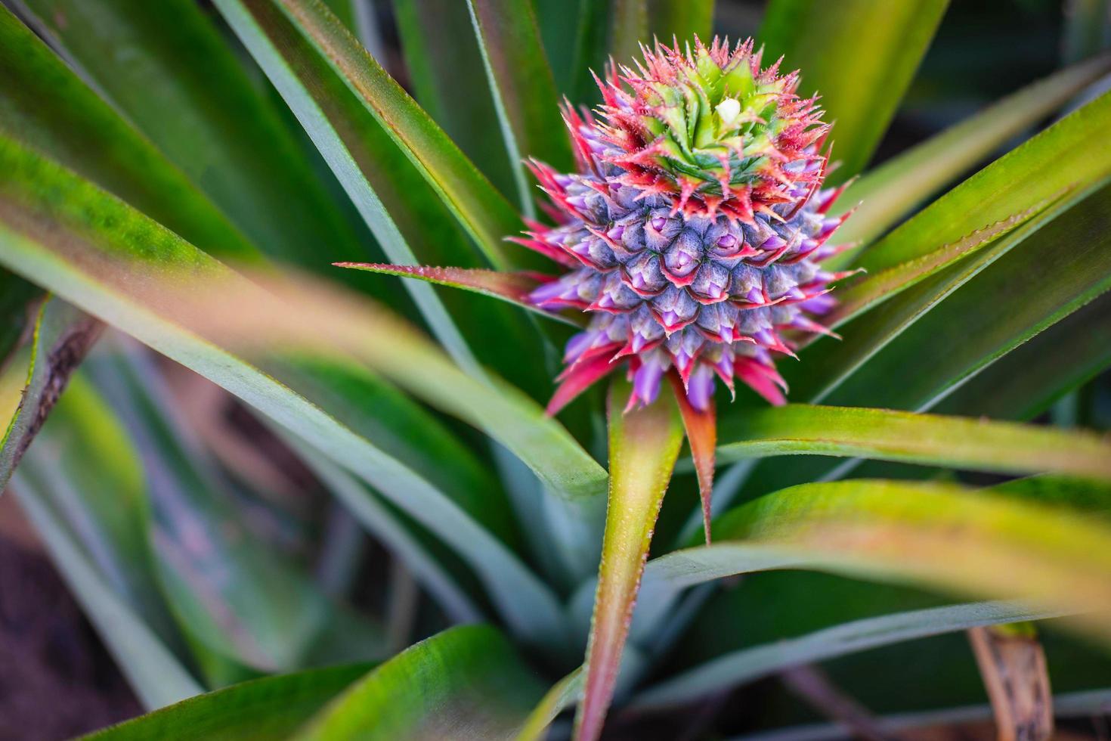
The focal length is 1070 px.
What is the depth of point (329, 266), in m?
0.350
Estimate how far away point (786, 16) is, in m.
0.342
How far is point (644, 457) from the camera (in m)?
0.276
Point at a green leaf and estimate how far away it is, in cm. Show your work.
Pixel: (827, 649)
Endpoints: (630, 705), (1053, 612)
Span in pixels = sqrt((1053 - 630)^2 + (705 - 612)^2) = 433 px
Actual span: about 13.0 cm
Depth = focal length * actual span / span in pixels = 1070 * 13.0 / 433 = 32.1 cm
